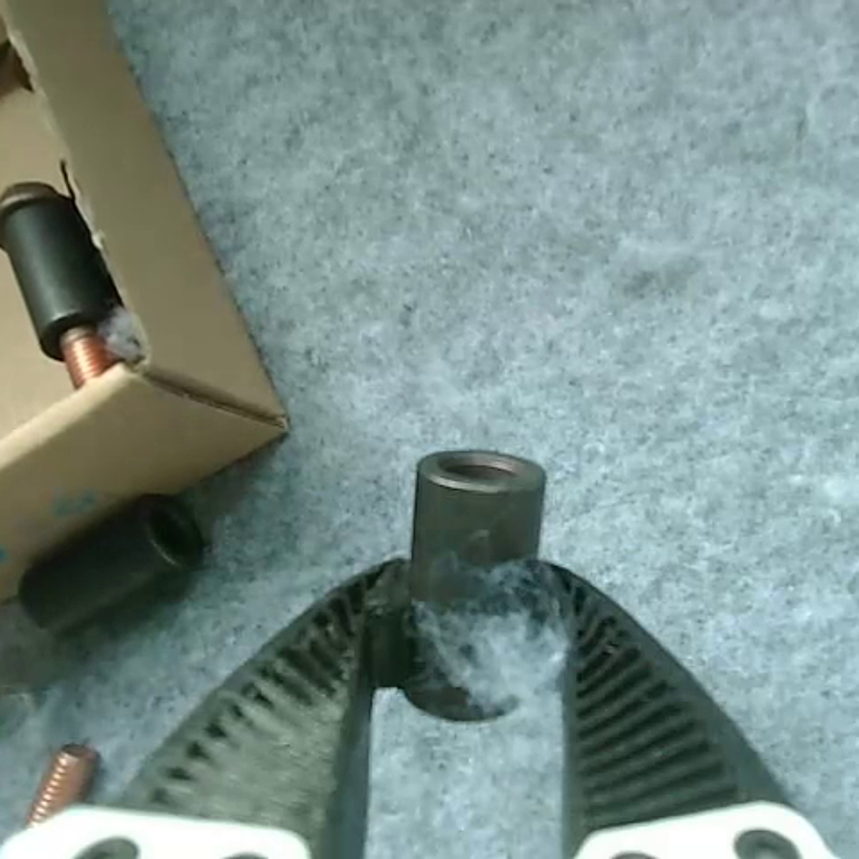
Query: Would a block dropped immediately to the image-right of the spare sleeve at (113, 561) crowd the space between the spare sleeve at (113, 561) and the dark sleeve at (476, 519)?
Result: yes
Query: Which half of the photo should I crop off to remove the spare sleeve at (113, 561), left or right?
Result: left
